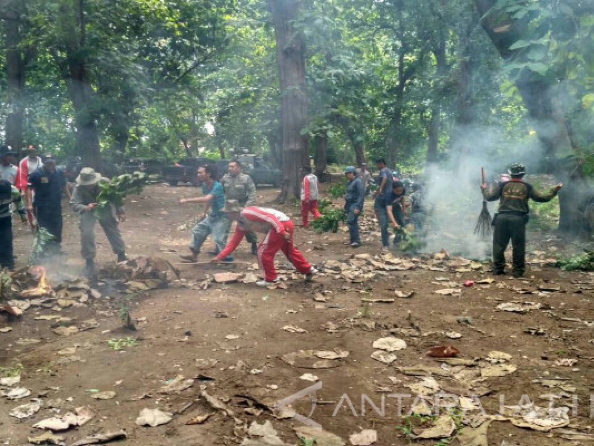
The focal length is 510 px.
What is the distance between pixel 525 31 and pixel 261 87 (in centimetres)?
1107

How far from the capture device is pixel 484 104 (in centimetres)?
1882

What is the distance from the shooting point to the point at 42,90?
21.0 meters

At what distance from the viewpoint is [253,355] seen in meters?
4.76

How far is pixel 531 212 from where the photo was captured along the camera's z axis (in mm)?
12661

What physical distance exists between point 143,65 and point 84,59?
479cm

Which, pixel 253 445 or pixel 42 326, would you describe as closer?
pixel 253 445

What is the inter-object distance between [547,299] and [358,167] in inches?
729

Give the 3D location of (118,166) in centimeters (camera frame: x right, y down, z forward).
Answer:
(-694, -220, 1971)

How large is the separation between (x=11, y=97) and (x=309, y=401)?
55.6ft

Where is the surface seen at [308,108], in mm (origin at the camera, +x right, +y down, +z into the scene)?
(377, -3661, 16263)

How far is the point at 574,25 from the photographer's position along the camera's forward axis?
666cm

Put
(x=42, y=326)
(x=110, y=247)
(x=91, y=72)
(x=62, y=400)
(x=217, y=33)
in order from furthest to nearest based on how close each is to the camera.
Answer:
1. (x=217, y=33)
2. (x=91, y=72)
3. (x=110, y=247)
4. (x=42, y=326)
5. (x=62, y=400)

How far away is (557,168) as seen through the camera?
988 centimetres

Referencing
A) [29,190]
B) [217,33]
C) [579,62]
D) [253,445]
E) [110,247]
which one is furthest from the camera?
[217,33]

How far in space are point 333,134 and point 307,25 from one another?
10.8 ft

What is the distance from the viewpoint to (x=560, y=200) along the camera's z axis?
10.1 metres

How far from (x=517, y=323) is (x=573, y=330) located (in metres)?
0.56

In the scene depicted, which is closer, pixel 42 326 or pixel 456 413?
pixel 456 413

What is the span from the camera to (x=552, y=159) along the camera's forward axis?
32.9 feet

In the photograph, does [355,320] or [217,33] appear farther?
[217,33]

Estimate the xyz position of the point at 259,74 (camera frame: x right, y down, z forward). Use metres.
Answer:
(-1.59, -6.32, 21.57)

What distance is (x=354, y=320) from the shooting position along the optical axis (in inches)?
232
